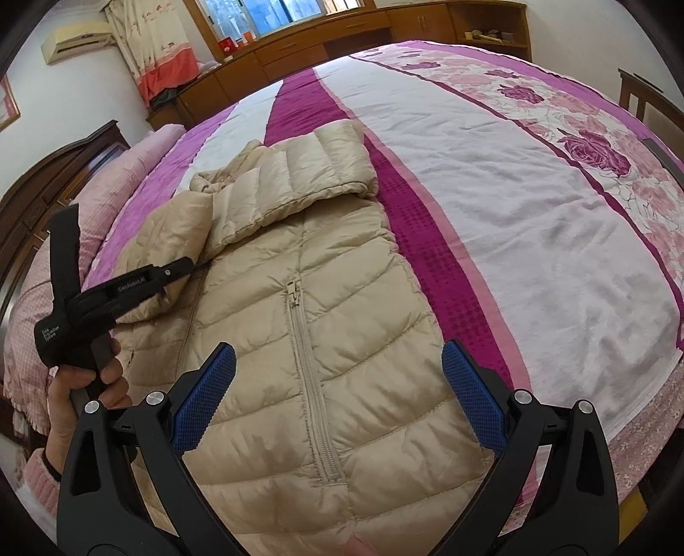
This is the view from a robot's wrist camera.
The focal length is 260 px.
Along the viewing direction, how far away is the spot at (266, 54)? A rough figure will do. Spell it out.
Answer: One hundred forty-six centimetres
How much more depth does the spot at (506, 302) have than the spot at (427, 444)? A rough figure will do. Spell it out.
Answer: Five centimetres
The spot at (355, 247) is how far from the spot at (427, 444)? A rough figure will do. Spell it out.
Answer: Fifteen centimetres
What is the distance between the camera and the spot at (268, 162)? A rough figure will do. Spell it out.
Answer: Thirty-three centimetres
